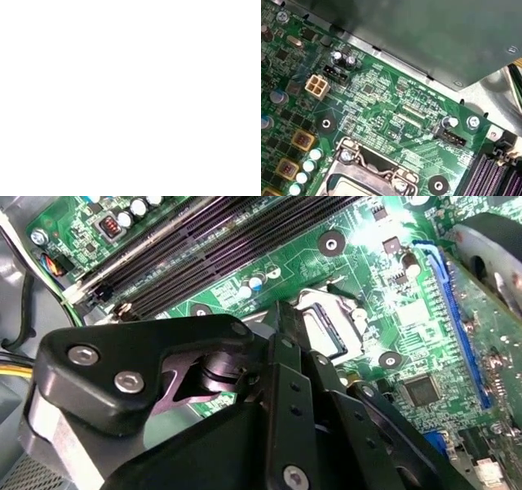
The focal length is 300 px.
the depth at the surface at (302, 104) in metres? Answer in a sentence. The surface at (302, 104) has a depth from the camera of 0.175 m.
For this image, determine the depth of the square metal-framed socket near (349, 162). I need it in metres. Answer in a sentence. In this image, the depth of the square metal-framed socket near (349, 162) is roughly 0.170 m.
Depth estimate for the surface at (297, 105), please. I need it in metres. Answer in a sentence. Along the camera's viewing axis, the surface at (297, 105) is 0.175 m out.
